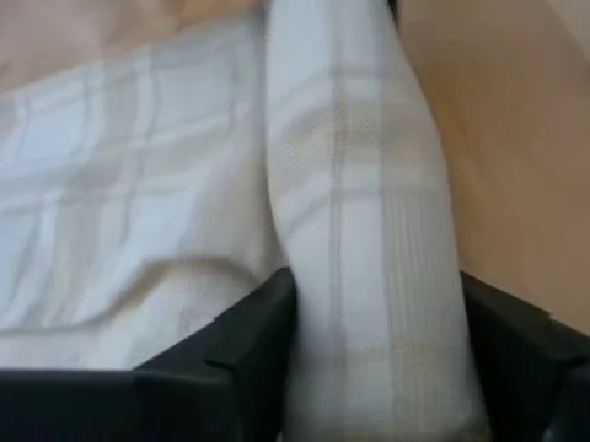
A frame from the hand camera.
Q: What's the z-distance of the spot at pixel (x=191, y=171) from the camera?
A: Depth: 0.164 m.
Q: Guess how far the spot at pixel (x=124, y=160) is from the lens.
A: Close to 0.182 m.
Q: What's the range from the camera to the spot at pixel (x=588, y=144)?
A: I'd say 0.108 m.
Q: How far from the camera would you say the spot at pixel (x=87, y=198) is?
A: 0.179 m from the camera.
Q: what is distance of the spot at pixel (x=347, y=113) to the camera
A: Approximately 0.103 m.
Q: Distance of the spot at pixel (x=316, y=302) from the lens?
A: The camera is 0.089 m from the spot at pixel (x=316, y=302).
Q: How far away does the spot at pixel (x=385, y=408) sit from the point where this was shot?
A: Depth: 0.075 m.
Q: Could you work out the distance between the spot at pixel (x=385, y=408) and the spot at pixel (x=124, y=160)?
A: Estimated: 0.154 m.
